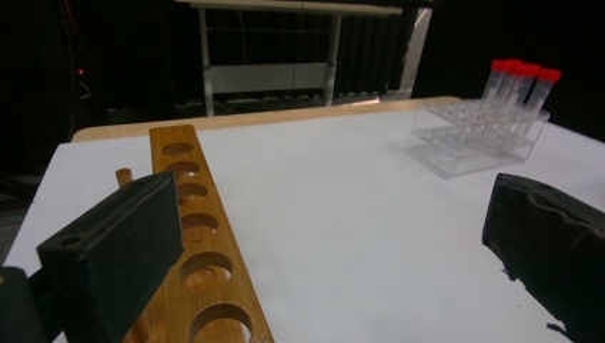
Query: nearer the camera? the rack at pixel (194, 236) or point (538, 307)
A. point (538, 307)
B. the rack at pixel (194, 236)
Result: B
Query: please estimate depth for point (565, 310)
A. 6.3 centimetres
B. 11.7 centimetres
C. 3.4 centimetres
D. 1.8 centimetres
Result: A
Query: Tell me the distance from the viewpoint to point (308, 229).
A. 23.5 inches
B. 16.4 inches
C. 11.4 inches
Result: C
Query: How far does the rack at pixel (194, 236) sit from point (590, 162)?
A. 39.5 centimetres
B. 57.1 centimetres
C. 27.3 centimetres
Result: B
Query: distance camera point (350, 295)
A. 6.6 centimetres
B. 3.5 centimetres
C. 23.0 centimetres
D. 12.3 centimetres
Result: C
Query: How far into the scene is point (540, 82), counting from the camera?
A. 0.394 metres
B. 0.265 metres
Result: A
